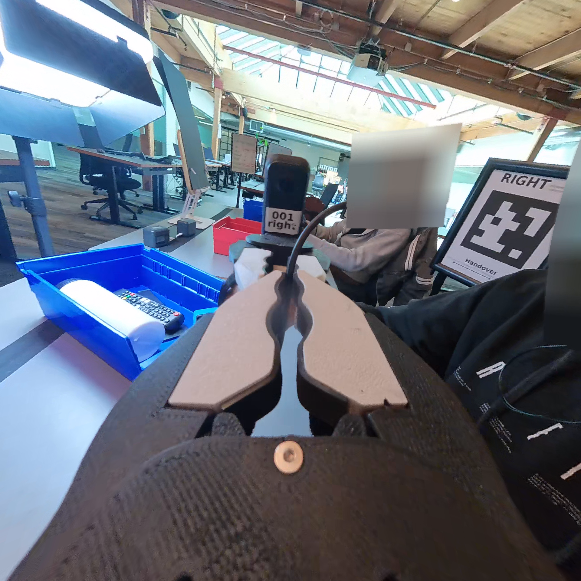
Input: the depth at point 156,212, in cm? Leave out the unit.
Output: 386.5
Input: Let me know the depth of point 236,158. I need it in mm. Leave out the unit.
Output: 2289
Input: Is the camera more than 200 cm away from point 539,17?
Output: Yes
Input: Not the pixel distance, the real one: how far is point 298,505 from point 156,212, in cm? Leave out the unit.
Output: 455.6
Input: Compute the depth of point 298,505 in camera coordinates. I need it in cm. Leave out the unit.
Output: 4.3
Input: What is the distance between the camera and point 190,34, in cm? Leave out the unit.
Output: 483.8
